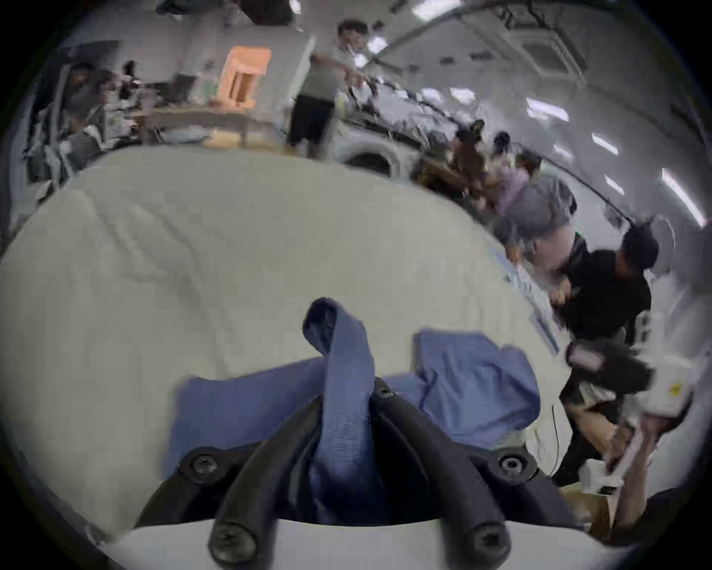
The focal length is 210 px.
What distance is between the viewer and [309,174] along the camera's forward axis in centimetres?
63.4

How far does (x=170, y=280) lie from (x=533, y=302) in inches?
35.60

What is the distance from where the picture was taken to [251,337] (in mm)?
195

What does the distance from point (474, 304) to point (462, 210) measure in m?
0.973

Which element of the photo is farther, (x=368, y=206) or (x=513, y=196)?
(x=513, y=196)

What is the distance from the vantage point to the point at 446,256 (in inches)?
19.89

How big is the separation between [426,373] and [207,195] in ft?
1.653

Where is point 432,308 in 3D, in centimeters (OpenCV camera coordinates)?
(12.6, 3.7, 33.5)

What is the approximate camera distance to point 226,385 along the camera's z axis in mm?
137

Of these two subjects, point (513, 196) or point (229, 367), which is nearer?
point (229, 367)

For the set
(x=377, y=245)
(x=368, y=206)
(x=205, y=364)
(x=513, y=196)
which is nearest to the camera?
(x=205, y=364)

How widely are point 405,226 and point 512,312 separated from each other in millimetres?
368

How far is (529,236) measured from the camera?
1.075 meters

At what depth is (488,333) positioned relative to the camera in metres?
0.347

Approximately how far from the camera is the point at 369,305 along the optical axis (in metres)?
0.290

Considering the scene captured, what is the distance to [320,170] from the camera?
28.01 inches

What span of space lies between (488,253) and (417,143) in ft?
2.998

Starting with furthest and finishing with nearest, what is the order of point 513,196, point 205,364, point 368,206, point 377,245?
1. point 513,196
2. point 368,206
3. point 377,245
4. point 205,364

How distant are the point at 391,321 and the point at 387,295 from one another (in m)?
0.048

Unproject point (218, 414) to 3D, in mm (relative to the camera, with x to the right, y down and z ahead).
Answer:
(-104, 98, 119)

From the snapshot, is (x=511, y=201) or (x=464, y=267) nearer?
(x=464, y=267)

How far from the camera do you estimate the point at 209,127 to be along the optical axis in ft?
2.353

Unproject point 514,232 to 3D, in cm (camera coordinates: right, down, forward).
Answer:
(101.7, -34.6, 109.1)
